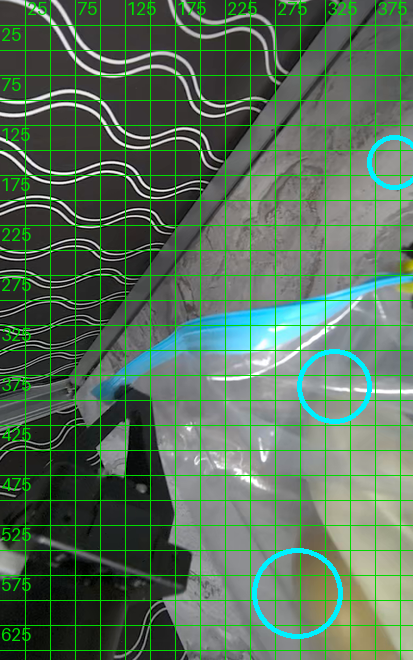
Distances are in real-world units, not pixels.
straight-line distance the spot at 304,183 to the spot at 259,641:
15 inches
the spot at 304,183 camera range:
9 inches
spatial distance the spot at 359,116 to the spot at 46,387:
19 inches
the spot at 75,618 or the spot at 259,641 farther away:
the spot at 259,641
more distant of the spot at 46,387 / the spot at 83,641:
the spot at 46,387
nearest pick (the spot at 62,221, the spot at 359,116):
the spot at 359,116
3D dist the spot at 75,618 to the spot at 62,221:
10 inches
